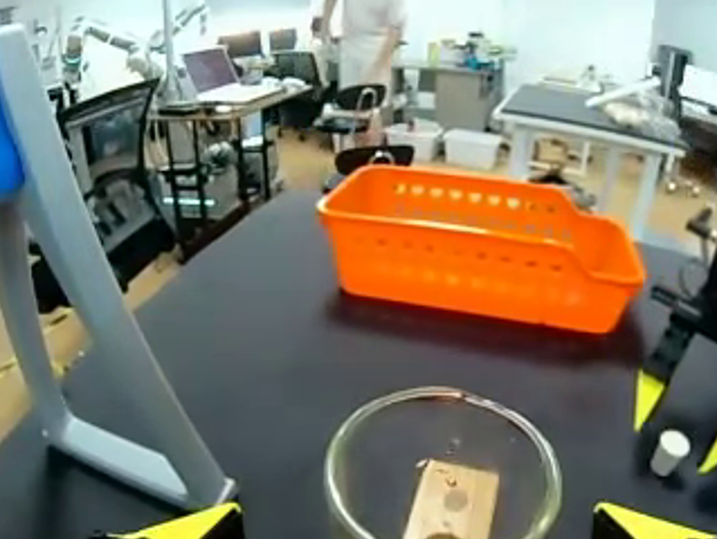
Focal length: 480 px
The spot at pixel (273, 232) sits 23.3 inches from the camera.
Comparing the spot at pixel (176, 463) with the spot at pixel (252, 21), the object at greater depth is the spot at pixel (252, 21).
The distance between the lens and the spot at pixel (291, 531) is 9.4 inches.
From where the picture was taken, the spot at pixel (201, 414) is about 12.7 inches away.
The spot at pixel (421, 192) and the spot at pixel (291, 531) sit about 15.2 inches from each other.
Looking through the camera, the spot at pixel (306, 524) is about 9.5 inches away.
